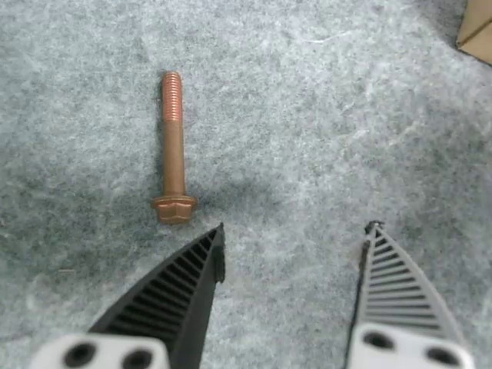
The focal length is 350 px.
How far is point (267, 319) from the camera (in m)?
0.158
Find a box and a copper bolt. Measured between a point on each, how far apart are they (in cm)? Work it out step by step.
Box: at (480, 30), depth ≈ 19.1 cm
Copper bolt: at (174, 146), depth ≈ 16.3 cm
Difference in the image plane ≈ 17.7 cm
Depth difference = 19.1 − 16.3 = 2.8 cm
Distance = √(difference in the image plane² + depth difference²) = √(17.7² + 2.8²) = 17.9 cm
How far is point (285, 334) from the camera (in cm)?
15.7
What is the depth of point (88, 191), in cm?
15.8
